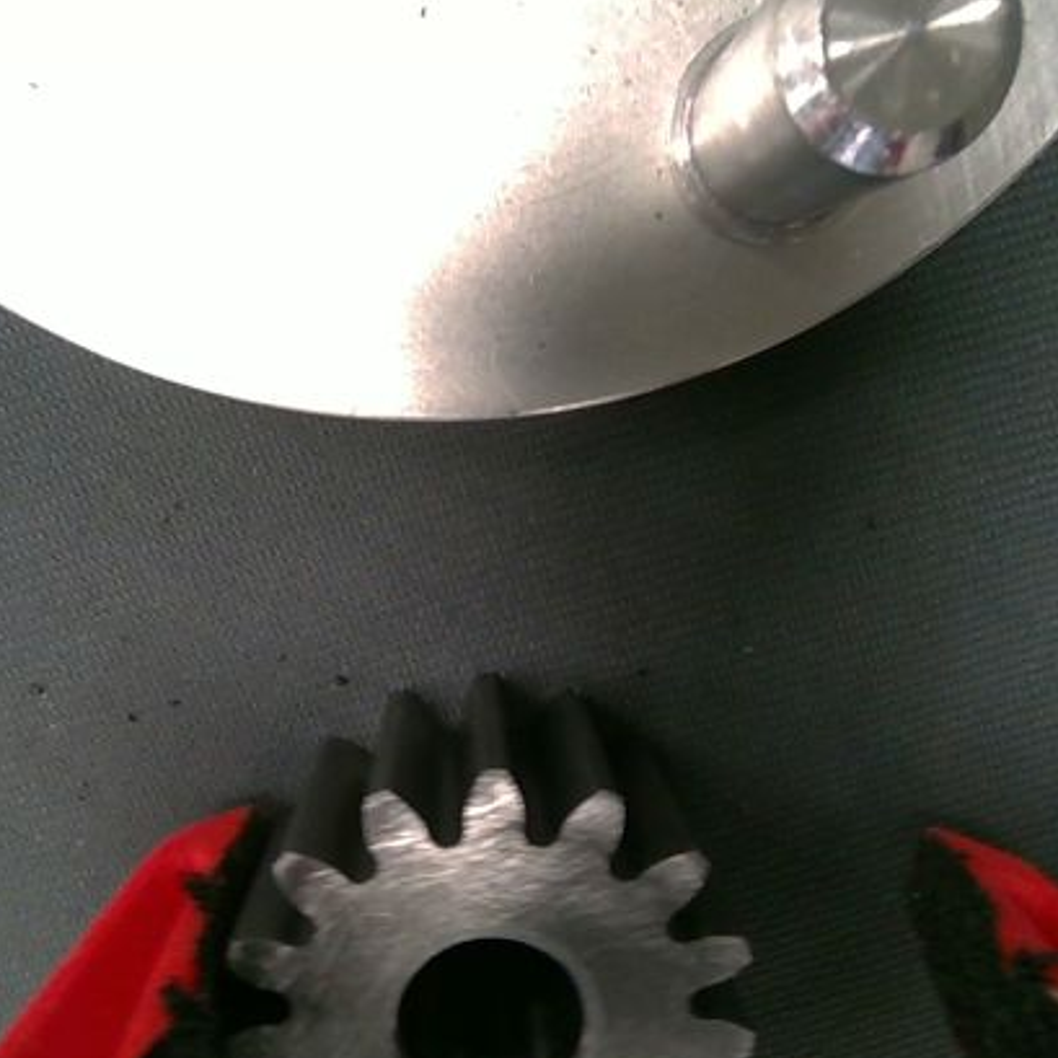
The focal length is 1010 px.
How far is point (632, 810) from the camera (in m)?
0.087
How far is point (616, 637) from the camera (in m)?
0.096
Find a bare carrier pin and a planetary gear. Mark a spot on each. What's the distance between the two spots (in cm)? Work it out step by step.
Bare carrier pin: at (852, 91), depth ≈ 5.7 cm
Planetary gear: at (485, 999), depth ≈ 8.6 cm
Gap across the image ≈ 6.6 cm
Depth gap = 8.6 - 5.7 = 2.9 cm
Straight-line distance = sqrt(gap across the image^2 + depth gap^2) = sqrt(6.6^2 + 2.9^2) = 7.2 cm
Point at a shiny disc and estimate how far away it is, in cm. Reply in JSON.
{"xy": [301, 190], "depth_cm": 8.0}
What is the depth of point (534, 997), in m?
0.085
